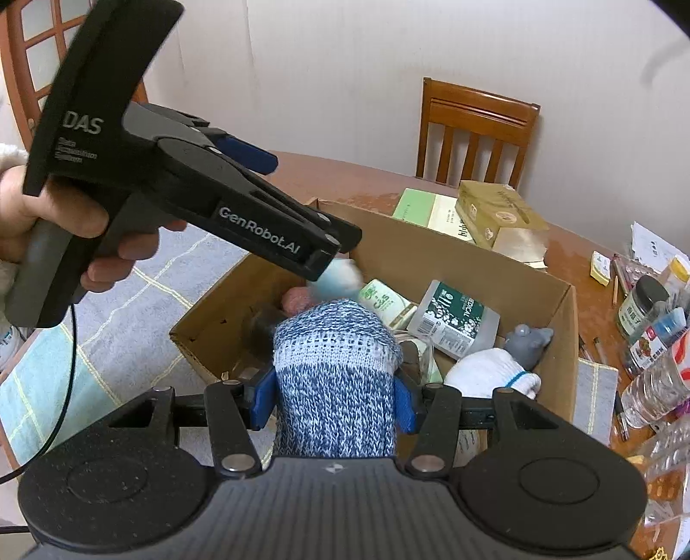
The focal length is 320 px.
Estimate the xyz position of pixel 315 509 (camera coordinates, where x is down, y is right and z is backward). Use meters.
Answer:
(0.034, -0.003, -0.043)

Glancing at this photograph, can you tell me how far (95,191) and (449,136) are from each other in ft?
3.465

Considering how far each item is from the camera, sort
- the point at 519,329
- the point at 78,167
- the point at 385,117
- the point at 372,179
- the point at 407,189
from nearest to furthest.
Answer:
the point at 78,167, the point at 519,329, the point at 407,189, the point at 372,179, the point at 385,117

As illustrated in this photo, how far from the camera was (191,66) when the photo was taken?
1.200 meters

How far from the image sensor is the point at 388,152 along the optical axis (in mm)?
1121

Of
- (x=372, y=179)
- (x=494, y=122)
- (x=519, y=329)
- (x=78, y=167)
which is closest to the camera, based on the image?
(x=78, y=167)

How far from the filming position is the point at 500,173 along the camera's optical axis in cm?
91.3

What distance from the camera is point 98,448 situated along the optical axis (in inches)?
1.92

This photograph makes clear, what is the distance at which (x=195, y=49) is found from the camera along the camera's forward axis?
111.2 cm

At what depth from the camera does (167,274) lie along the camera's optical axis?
420 millimetres

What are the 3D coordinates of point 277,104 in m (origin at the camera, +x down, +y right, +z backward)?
(-0.818, -0.249, -1.182)

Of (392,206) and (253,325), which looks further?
(392,206)

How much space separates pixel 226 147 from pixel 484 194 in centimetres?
34.7

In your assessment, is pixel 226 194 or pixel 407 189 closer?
pixel 226 194

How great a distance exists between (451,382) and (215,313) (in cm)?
20.2

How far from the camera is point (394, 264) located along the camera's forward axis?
0.344m

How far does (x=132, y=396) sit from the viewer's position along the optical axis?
29.2 centimetres

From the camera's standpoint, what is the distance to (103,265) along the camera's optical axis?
0.132 m

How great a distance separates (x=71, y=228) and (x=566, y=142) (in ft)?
3.806

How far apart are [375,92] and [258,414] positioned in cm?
117.4

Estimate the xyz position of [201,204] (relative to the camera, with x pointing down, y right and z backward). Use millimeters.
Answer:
(-34, -50, -108)

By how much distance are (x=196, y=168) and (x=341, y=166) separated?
572 mm

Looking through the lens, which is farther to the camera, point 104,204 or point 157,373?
point 157,373
